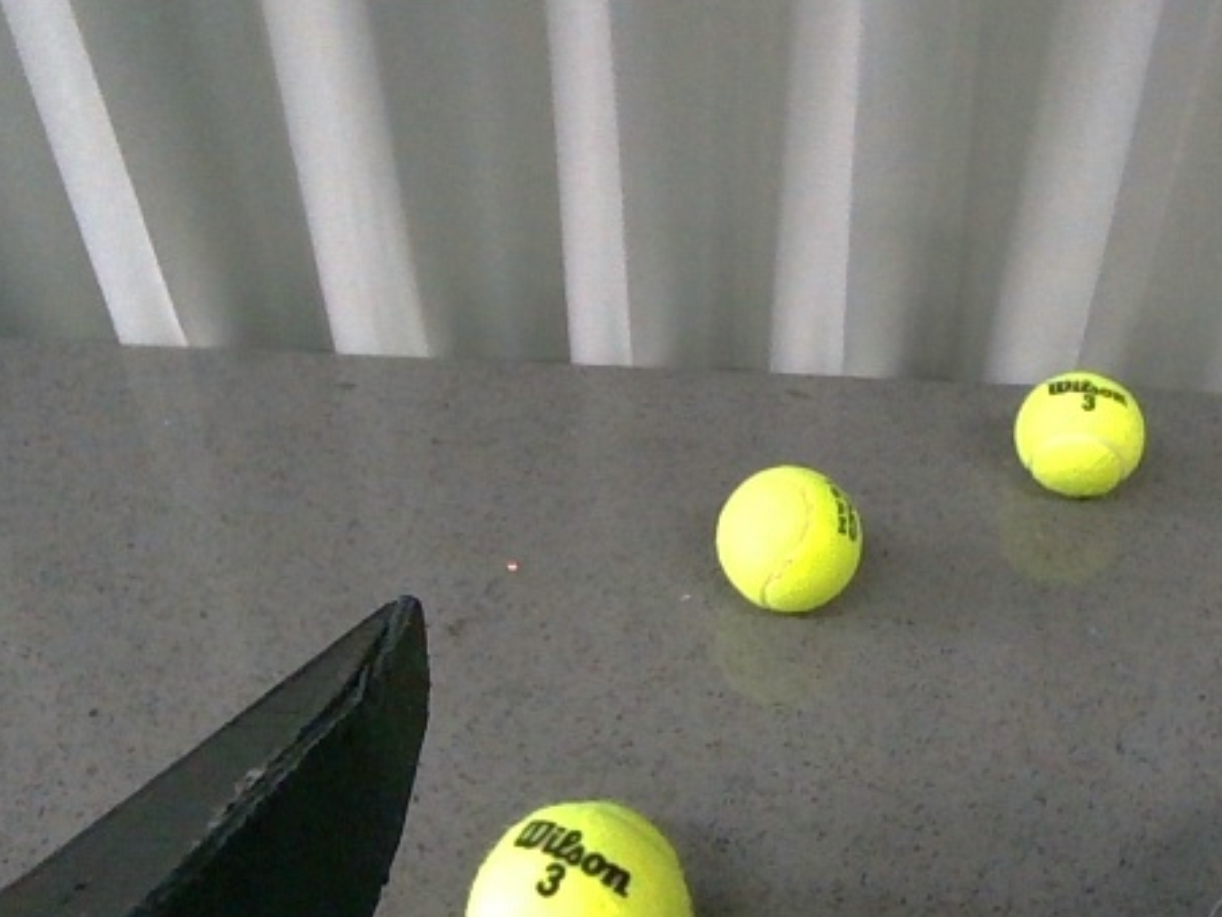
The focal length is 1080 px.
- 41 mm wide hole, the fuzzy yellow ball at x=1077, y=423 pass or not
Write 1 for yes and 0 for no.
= 0
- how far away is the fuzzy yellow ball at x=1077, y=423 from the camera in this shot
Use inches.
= 23
